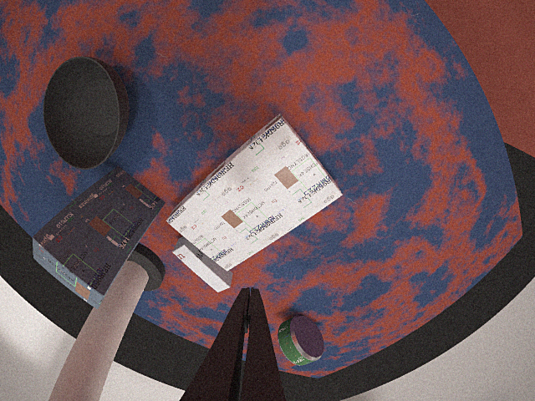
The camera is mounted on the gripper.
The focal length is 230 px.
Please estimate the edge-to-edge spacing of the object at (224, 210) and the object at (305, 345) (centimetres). about 14 centimetres
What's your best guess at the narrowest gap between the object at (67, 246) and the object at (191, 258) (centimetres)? about 4 centimetres
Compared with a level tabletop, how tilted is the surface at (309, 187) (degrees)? about 0 deg
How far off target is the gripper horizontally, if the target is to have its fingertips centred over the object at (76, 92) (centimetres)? about 20 centimetres
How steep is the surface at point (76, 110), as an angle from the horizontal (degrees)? about 41 deg
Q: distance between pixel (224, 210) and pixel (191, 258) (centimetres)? about 9 centimetres
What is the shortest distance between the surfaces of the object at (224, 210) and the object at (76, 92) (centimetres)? about 9 centimetres
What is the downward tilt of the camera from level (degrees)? about 61 deg
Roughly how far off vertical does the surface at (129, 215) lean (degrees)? about 0 deg
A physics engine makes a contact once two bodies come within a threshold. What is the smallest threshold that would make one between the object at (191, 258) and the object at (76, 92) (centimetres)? about 13 centimetres
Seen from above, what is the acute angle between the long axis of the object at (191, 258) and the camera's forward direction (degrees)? about 35 deg
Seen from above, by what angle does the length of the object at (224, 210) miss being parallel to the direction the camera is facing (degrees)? about 48 deg
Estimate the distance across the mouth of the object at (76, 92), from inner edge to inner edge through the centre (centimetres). about 11 centimetres
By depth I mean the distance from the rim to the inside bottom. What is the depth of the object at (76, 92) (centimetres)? about 4 centimetres
